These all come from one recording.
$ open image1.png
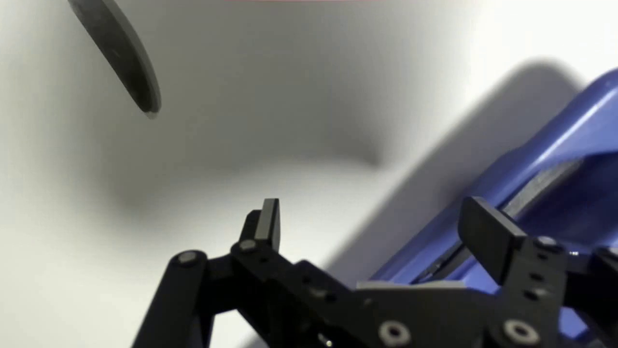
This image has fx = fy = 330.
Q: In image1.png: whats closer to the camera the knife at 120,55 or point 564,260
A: Point 564,260.
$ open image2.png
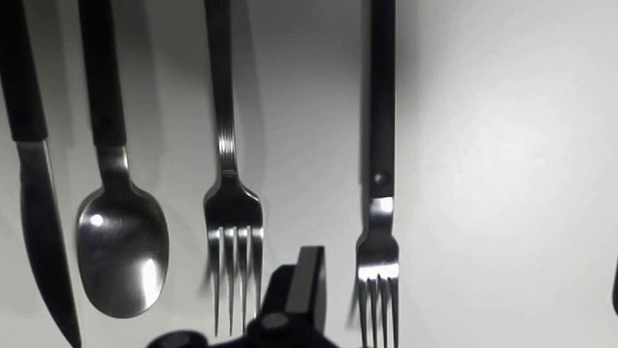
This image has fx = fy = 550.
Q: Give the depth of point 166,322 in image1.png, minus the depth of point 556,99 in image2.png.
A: -16.7cm.
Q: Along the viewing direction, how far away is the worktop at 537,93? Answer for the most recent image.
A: 24.7cm.
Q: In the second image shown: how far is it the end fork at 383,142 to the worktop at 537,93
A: 7.5cm.
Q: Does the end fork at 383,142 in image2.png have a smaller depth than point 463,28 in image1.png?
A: No.
